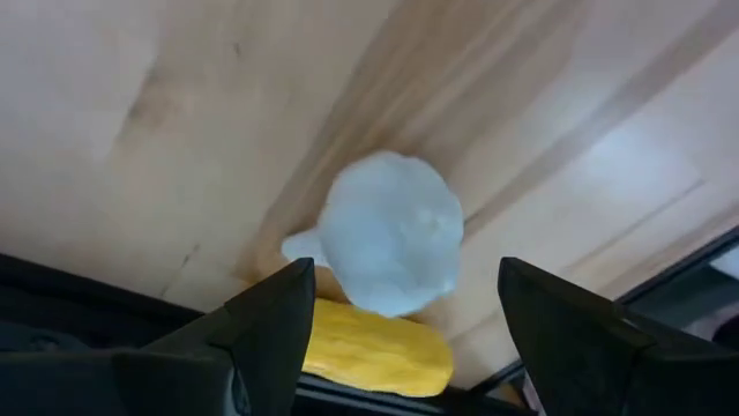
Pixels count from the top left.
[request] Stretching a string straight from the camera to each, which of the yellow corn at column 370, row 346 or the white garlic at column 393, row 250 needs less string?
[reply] The white garlic
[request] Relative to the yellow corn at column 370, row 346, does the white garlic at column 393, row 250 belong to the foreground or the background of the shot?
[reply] The foreground
